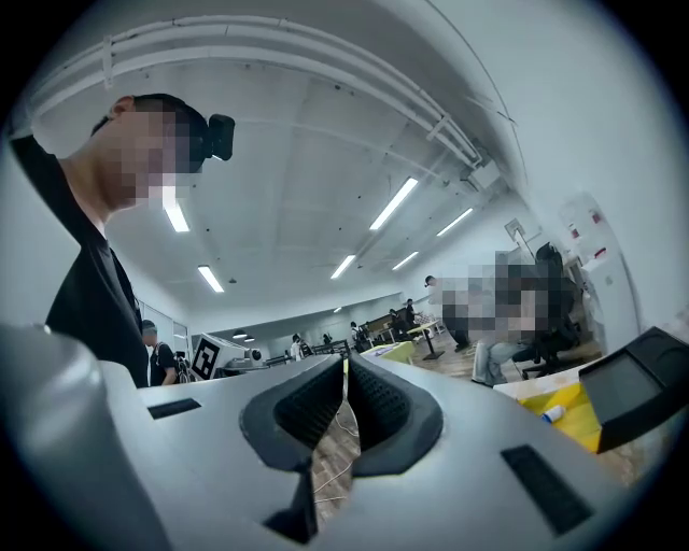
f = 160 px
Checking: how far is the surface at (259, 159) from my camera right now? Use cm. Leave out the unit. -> 200
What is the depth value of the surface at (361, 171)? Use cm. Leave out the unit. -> 276
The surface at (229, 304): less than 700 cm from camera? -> yep
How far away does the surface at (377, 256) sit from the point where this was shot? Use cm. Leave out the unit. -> 590
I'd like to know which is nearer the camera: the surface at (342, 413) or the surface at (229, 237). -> surface at (342, 413)
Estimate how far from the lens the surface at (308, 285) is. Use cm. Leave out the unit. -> 536
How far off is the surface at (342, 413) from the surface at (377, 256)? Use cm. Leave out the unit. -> 492
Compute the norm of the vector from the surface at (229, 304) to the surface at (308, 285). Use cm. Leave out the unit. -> 251
